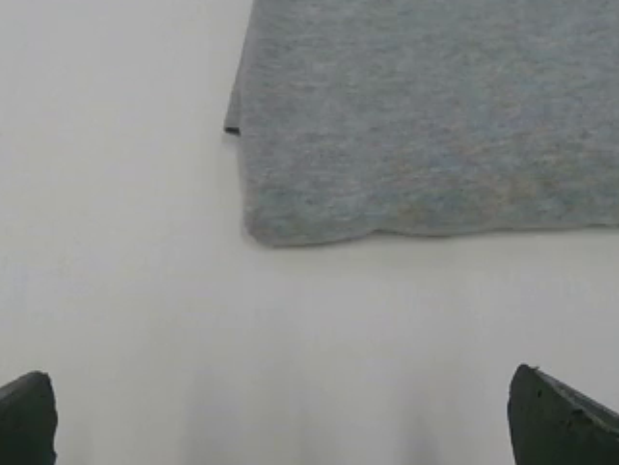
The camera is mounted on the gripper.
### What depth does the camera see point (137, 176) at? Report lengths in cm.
From where the picture was taken, point (137, 176) is about 26.7 cm away.

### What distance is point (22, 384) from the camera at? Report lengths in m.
Point (22, 384) has a depth from the camera of 0.131 m.

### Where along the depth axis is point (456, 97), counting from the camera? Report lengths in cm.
The range from the camera to point (456, 97) is 25.0 cm.

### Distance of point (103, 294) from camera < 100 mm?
no

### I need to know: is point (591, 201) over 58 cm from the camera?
no

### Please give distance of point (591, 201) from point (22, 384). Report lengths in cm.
The direct distance between point (591, 201) and point (22, 384) works out to 17.5 cm.

